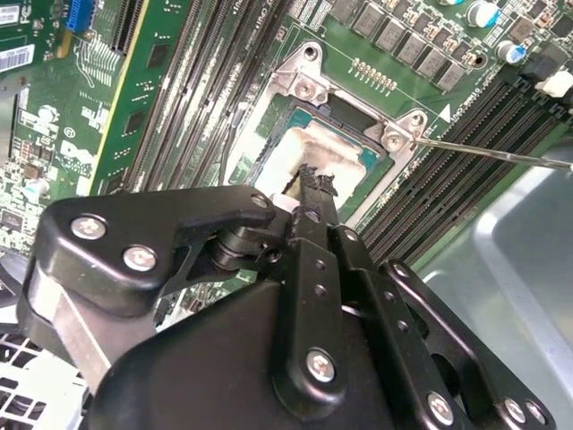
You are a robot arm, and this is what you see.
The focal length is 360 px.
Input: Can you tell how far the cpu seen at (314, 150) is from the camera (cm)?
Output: About 16cm.
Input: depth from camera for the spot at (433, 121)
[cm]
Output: About 16cm.
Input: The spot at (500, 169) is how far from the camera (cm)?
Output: About 17cm.
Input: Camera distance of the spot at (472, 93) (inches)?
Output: About 6in.
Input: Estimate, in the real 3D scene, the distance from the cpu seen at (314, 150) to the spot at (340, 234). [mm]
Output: About 50mm.
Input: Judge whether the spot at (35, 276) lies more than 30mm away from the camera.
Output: Yes.
